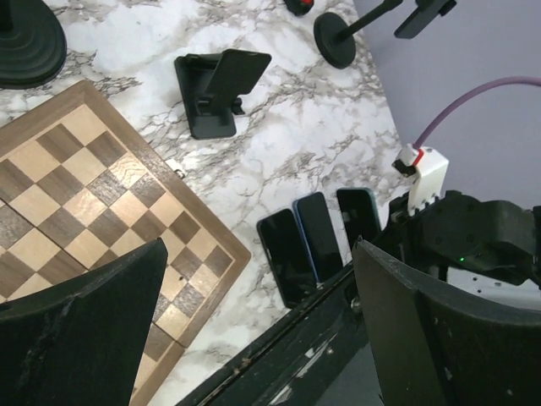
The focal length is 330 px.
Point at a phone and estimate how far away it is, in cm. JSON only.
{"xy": [279, 232], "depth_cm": 51.0}
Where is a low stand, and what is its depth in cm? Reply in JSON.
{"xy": [213, 79], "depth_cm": 38.6}
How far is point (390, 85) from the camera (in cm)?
77.7
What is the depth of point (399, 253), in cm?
41.4
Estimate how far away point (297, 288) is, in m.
0.519
